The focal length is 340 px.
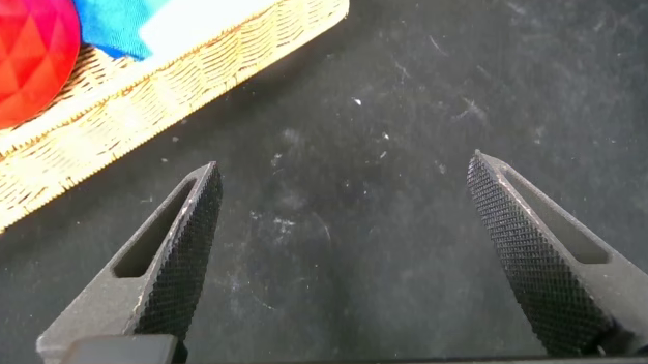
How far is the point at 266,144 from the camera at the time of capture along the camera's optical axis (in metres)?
0.249

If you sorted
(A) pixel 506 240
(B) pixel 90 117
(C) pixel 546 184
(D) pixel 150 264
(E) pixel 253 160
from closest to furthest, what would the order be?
(D) pixel 150 264
(A) pixel 506 240
(B) pixel 90 117
(E) pixel 253 160
(C) pixel 546 184

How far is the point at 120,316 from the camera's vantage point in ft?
0.220

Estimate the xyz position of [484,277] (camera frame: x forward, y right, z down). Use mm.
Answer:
(240, 115, 68)

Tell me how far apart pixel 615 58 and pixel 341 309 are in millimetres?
336

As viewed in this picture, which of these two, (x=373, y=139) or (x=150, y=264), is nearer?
(x=150, y=264)

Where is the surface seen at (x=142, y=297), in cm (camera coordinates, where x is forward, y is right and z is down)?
(7.1, -3.9, 2.5)

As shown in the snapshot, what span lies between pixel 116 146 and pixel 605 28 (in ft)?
1.440

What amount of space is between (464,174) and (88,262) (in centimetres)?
27.3

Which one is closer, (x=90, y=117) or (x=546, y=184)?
(x=90, y=117)

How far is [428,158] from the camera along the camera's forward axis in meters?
0.262

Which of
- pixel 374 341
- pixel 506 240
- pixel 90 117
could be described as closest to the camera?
pixel 506 240

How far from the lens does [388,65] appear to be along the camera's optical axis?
28.4cm

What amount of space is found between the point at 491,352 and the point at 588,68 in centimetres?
26.3

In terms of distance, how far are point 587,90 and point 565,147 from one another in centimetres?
6.5

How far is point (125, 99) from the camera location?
201 millimetres

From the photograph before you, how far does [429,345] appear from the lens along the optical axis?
222 millimetres

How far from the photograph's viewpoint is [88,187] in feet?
0.764

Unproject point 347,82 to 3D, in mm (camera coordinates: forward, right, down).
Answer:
(274, 19, -82)

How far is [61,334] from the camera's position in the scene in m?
0.064

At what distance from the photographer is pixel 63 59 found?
222 mm

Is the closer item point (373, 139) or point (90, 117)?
point (90, 117)

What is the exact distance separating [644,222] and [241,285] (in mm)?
310
